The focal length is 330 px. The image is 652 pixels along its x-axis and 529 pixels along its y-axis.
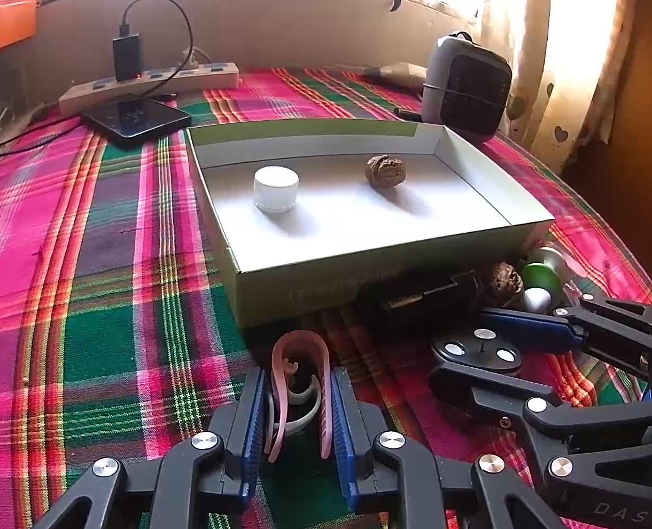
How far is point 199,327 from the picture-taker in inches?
5.35

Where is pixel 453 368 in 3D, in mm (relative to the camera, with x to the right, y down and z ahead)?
(51, 40, 118)

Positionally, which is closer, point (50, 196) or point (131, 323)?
point (131, 323)

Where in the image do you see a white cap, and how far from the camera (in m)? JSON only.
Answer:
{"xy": [276, 189], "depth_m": 0.187}

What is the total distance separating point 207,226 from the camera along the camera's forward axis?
16.8 cm

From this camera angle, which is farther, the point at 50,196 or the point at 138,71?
the point at 138,71

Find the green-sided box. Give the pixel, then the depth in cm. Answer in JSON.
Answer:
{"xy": [377, 273], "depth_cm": 14.8}

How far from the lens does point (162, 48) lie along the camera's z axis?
0.423 meters

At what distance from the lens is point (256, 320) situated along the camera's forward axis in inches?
5.33

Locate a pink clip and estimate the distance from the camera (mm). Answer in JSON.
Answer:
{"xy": [300, 386], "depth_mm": 118}

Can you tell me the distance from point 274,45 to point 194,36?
0.480 feet

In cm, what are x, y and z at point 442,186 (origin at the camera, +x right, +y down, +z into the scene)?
(10.2, -6.9, 27.0)

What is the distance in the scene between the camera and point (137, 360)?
11.8 centimetres

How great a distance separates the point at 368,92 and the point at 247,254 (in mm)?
435

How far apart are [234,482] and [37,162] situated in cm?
33.4

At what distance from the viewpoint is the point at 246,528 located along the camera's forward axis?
0.083 metres

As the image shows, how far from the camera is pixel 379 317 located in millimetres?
141

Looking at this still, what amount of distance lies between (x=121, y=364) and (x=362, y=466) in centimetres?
10.7

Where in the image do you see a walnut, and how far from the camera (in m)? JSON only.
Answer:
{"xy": [385, 171], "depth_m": 0.228}

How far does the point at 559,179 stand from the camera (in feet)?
1.370

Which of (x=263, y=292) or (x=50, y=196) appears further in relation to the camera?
(x=50, y=196)
